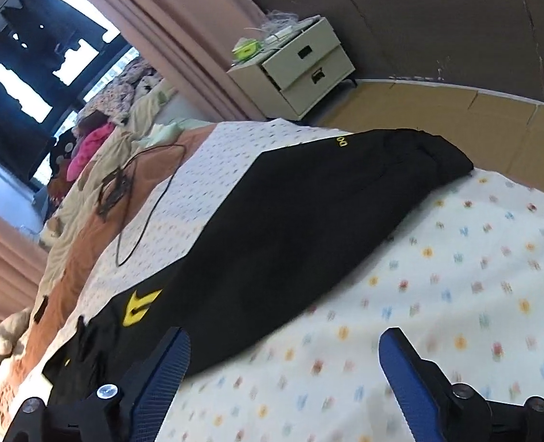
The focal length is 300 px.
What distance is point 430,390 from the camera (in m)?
0.067

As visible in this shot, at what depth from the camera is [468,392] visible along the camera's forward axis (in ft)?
0.200

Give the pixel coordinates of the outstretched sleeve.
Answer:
(310, 235)

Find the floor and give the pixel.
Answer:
[526, 130]

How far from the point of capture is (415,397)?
7.2 cm

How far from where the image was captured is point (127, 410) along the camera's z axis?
6.3 centimetres

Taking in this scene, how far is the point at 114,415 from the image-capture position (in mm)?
61

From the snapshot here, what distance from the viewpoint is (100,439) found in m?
0.049

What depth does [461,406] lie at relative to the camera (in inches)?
2.24

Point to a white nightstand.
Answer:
(300, 67)

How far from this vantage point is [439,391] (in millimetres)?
66

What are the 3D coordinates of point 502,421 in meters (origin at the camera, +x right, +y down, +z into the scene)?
(0.065, 0.054, 0.050)
